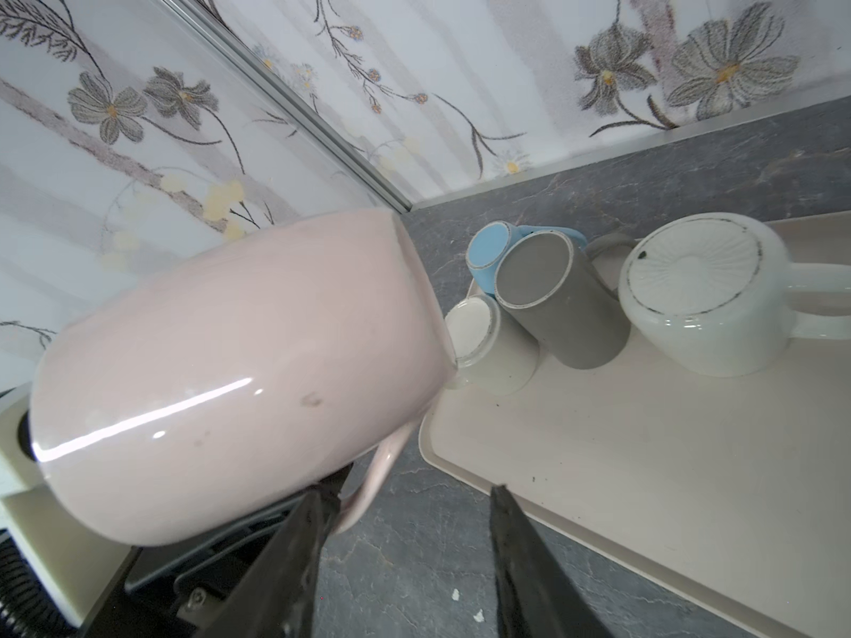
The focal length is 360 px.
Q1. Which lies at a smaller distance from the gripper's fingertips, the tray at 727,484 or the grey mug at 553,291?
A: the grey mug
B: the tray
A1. A

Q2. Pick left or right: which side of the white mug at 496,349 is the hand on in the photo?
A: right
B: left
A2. B

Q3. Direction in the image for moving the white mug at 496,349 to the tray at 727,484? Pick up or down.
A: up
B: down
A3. B

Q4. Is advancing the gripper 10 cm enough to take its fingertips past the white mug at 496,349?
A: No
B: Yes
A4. A

